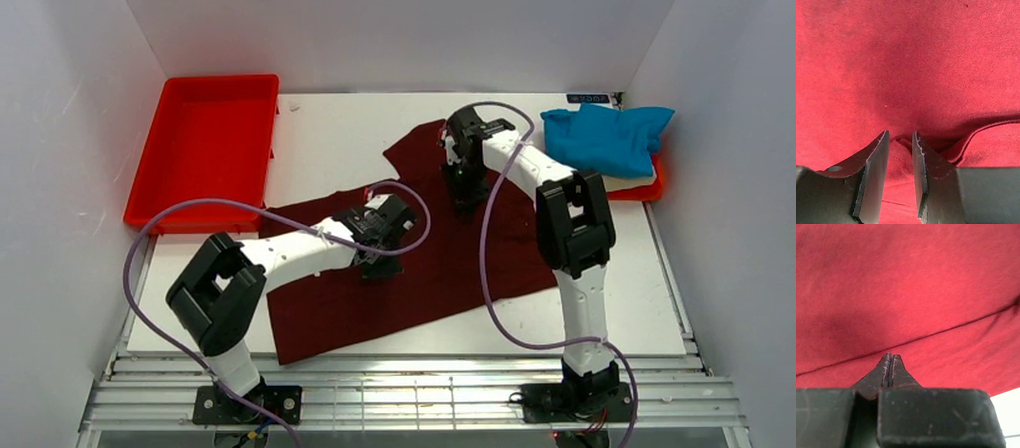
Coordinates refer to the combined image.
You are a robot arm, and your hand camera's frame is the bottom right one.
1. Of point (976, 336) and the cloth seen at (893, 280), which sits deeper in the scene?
point (976, 336)
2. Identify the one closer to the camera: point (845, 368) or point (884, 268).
point (884, 268)
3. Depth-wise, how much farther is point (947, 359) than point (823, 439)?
16.2 centimeters
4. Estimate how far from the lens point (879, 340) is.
16.8 centimeters
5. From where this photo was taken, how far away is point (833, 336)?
15.9 centimeters
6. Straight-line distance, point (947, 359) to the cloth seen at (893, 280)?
9.7 centimeters
